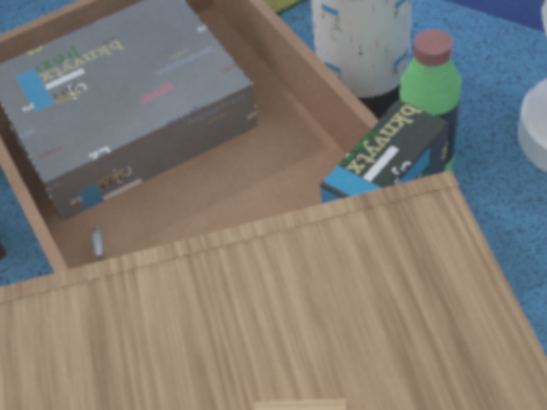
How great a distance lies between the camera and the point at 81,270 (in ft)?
1.248

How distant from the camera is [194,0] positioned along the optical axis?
0.975 meters

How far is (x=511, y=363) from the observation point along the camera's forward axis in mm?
337

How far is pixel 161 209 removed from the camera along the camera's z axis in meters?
0.820

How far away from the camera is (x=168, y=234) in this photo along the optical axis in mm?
800

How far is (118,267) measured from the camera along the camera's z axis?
38.0 centimetres

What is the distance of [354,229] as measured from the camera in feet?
1.252

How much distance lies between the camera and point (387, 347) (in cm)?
34.5
